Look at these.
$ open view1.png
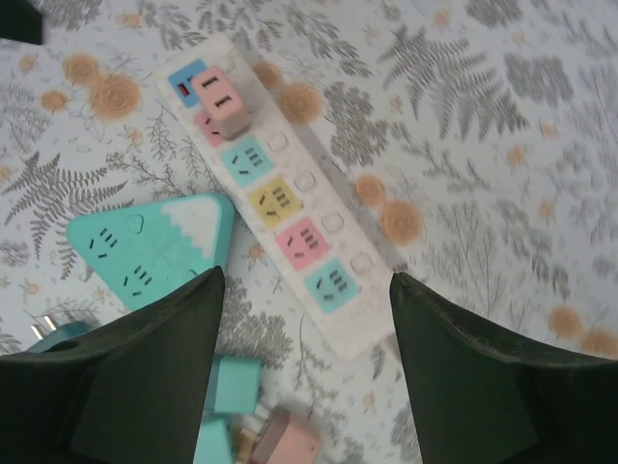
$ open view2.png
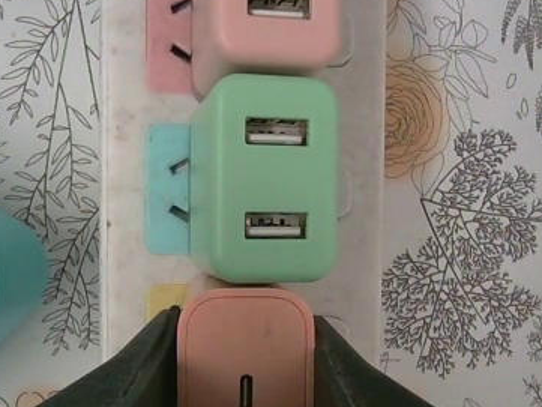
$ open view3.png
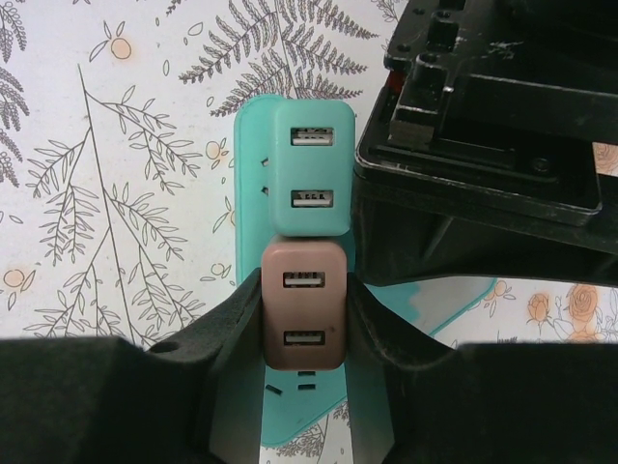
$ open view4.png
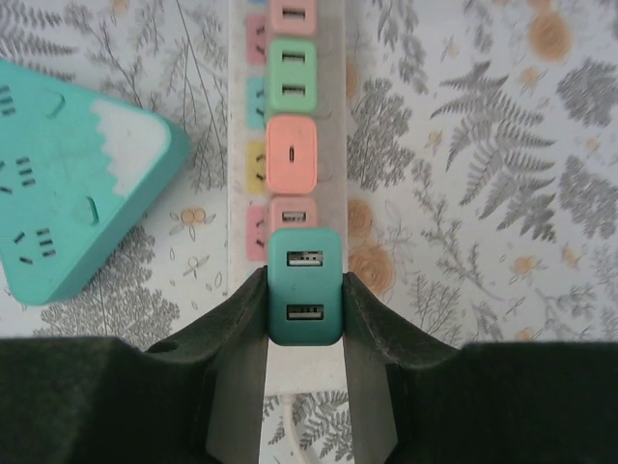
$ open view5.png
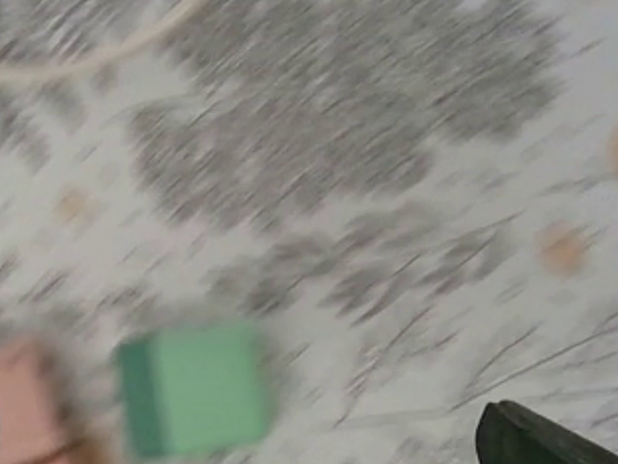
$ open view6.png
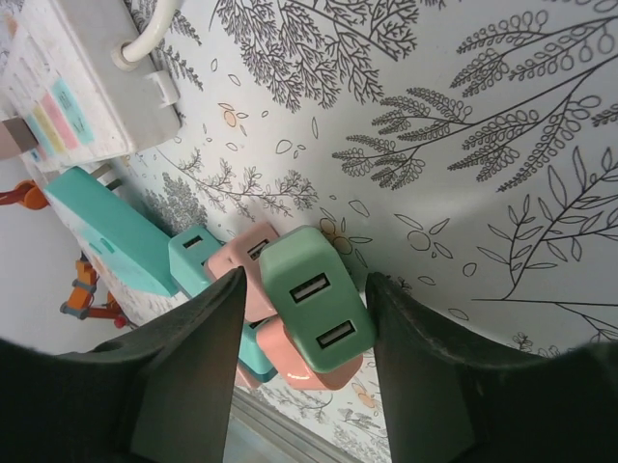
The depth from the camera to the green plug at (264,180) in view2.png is 4 in.
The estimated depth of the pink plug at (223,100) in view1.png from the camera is 11 in.
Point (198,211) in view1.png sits 12 in from the camera.
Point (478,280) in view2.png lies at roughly 8 in from the camera.
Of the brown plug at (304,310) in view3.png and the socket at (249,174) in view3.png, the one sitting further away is the socket.
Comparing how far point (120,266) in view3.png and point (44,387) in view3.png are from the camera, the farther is point (120,266) in view3.png.
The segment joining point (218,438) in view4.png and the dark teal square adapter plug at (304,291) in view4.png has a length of 3 in.
